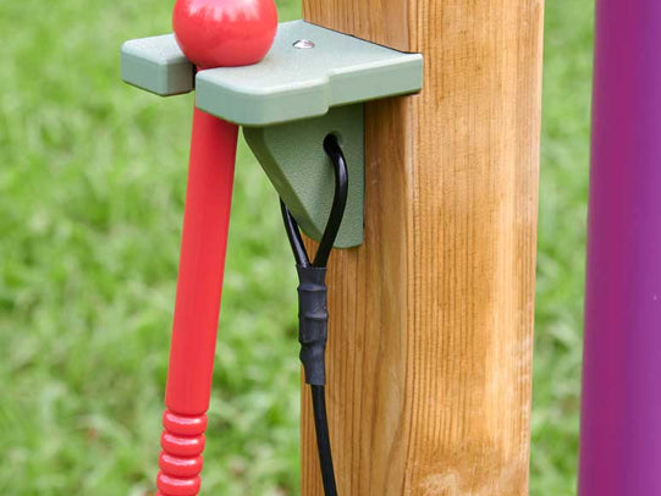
Q: the depth at the green mounting plate? Round it.
A: 38 inches
Q: Calculate the distance from the red mallet near x=208, y=43 to the green mounting plate near x=290, y=108. Round it.
A: 2 inches
